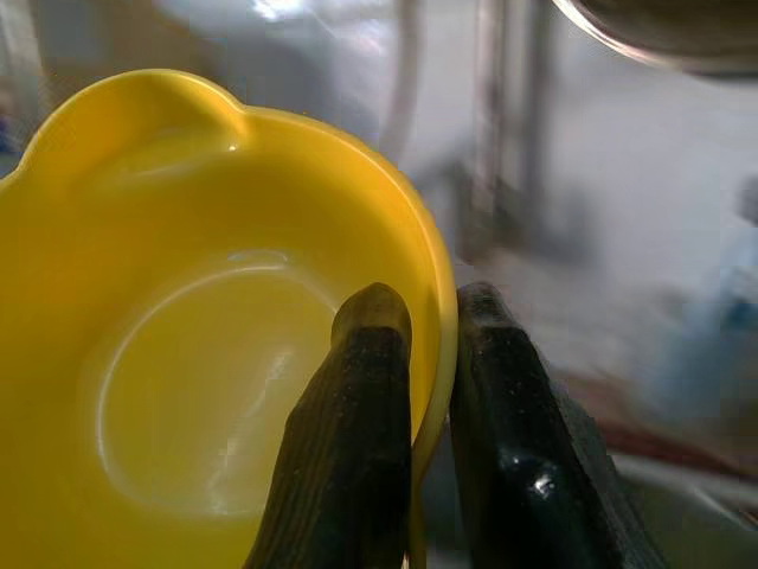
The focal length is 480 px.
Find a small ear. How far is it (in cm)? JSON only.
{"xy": [137, 107], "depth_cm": 12.9}
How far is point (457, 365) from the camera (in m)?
0.077
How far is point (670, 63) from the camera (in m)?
0.280
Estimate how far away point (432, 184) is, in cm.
39.4
